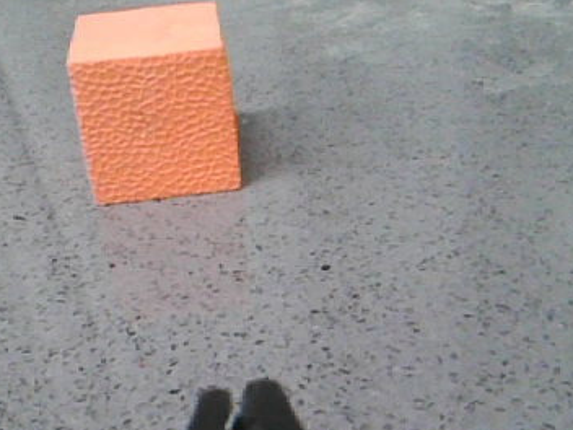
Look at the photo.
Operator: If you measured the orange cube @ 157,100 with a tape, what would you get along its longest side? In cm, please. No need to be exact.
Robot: 8 cm end to end.
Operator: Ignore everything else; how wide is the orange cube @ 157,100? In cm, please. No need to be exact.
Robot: Probably around 6 cm.
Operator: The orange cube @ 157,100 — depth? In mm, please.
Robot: Approximately 299 mm.
